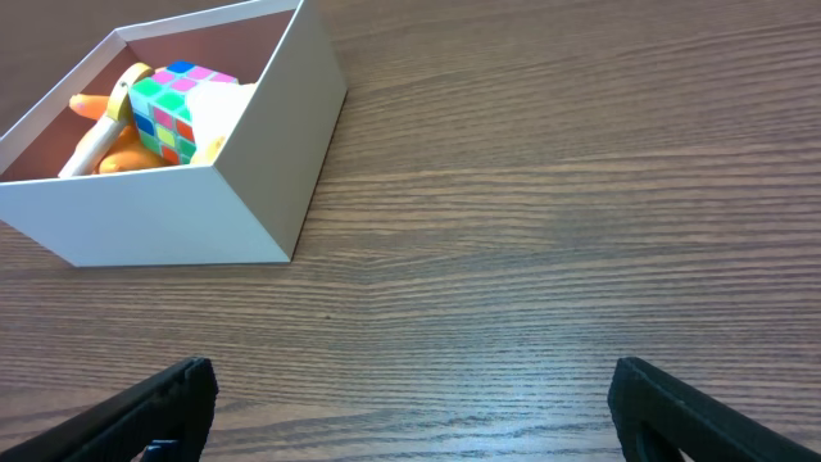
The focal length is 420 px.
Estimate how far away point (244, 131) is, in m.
0.23
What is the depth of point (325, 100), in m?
0.33
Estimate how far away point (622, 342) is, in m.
0.20
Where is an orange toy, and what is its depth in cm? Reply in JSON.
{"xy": [130, 155], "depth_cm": 29.9}
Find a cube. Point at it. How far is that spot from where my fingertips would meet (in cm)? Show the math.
Where the fingertips would meet: pixel (405, 382), depth: about 9.5 cm
Cube: pixel (158, 94), depth: about 28.3 cm
Forward = object depth - fingertip depth = 28.3 - 9.5 = 18.8 cm
Right of the fingertips: about -17.0 cm
Down from the fingertips: about -12.8 cm
Total distance = sqrt(forward^2 + right^2 + down^2) = sqrt(18.8^2 + (-17.0)^2 + (-12.8)^2) = 28.4 cm
